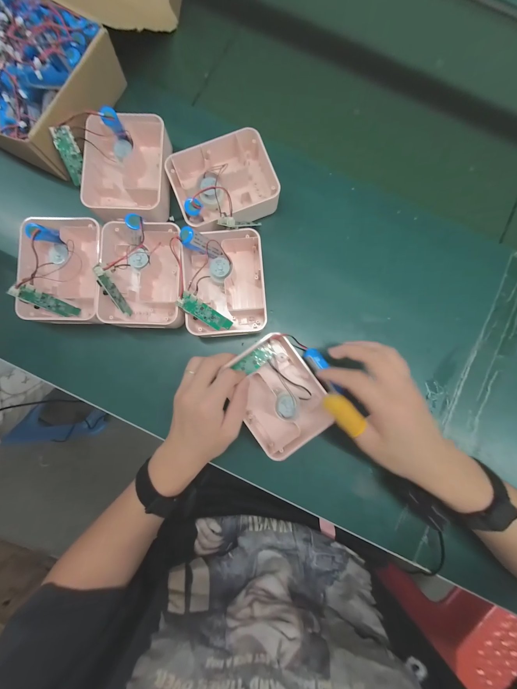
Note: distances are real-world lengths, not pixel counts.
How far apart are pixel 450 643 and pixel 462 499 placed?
0.62 metres

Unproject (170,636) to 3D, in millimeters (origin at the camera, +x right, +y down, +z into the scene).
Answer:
(-81, 271, 239)

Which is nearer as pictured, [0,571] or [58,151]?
[58,151]

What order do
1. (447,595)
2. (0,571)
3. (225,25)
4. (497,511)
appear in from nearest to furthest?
(497,511), (225,25), (447,595), (0,571)

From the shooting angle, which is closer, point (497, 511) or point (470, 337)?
point (497, 511)

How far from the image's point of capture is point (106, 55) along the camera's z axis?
0.32m

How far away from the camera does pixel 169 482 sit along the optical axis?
11.47 inches

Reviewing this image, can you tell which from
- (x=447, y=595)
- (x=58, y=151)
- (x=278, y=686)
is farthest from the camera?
(x=447, y=595)

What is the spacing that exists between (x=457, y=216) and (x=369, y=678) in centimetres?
52.9

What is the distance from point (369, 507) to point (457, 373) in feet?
0.70

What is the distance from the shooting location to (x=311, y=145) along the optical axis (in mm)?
423

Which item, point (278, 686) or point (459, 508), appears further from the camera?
point (459, 508)

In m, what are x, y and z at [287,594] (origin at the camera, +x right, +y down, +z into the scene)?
(0.035, 0.297, 0.307)

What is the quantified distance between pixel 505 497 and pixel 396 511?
12.4 centimetres

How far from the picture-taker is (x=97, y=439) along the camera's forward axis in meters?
1.02

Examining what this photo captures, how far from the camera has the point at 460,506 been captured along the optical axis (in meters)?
0.24

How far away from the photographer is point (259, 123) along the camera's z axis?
1.364 feet

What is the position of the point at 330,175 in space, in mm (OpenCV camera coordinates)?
(103, -242, 371)

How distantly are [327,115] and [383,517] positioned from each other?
0.59 metres

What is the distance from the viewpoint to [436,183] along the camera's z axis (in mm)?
382

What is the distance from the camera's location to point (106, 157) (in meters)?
0.36

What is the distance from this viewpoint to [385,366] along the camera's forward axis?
257mm

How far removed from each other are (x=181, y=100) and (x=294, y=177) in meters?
0.21
